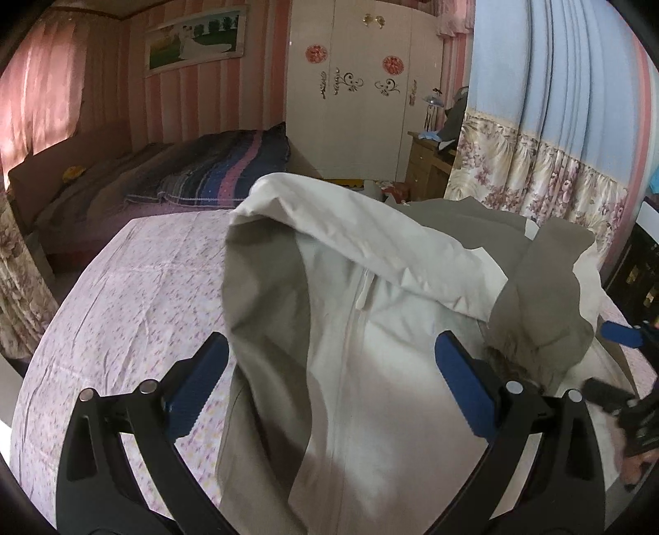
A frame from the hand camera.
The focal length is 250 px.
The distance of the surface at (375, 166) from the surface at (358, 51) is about 1.273 m.
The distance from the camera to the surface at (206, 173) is 1.237 m.
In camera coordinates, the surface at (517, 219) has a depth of 0.331 m.
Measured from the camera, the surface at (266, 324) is 0.183 m away.
